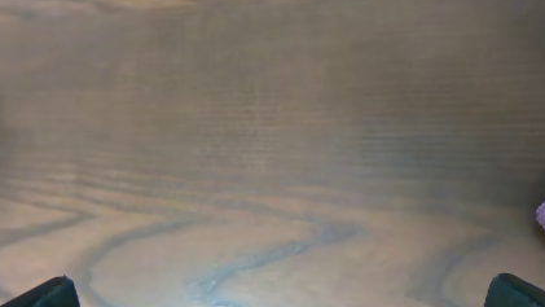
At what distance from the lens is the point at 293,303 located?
10.32 inches

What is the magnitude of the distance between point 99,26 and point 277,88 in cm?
17.9

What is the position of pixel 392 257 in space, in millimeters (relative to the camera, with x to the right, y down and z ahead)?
(74, 63, 256)

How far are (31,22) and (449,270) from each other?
407 millimetres

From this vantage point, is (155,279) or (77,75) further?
(77,75)

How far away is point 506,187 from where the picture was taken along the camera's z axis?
252 millimetres

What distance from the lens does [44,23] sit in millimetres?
386

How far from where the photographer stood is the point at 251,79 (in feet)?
1.039

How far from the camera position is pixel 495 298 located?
0.091m

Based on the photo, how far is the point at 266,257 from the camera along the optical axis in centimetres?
27.5

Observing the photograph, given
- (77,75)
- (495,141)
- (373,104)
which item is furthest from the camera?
(77,75)

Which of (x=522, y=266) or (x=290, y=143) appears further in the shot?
(x=290, y=143)

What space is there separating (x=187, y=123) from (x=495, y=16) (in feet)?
0.760

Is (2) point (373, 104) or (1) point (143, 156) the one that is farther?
(1) point (143, 156)

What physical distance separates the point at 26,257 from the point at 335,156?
244 mm

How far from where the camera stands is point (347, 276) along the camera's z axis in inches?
10.21

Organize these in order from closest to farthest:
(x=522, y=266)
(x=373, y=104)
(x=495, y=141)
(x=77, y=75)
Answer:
(x=522, y=266) < (x=495, y=141) < (x=373, y=104) < (x=77, y=75)

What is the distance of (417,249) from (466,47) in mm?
141

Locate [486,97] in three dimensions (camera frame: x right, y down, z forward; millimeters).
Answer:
(139, -36, 271)

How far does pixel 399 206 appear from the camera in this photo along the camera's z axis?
264 millimetres

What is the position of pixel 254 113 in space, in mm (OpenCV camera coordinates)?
(-13, -29, 308)

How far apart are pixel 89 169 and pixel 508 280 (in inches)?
12.08

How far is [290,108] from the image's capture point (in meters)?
0.302
